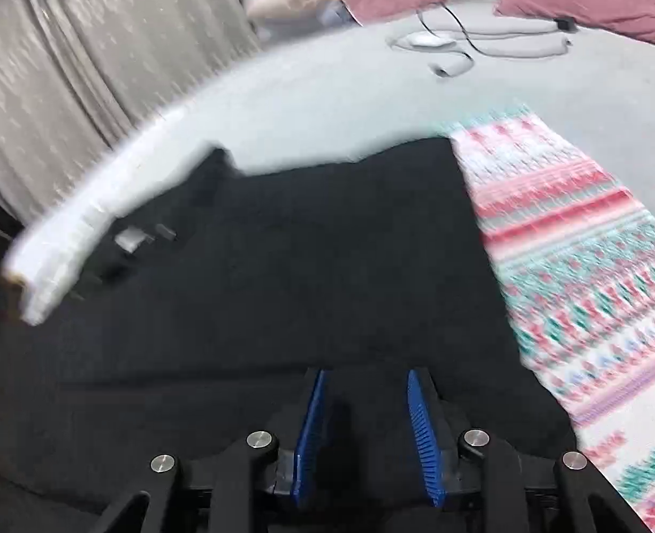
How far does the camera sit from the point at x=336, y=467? It's about 4.4 inches away.
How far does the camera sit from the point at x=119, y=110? It's about 66.1 inches away.
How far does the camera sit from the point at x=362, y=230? It's about 7.8 inches away.
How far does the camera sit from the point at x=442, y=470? It's about 2.5 inches away.
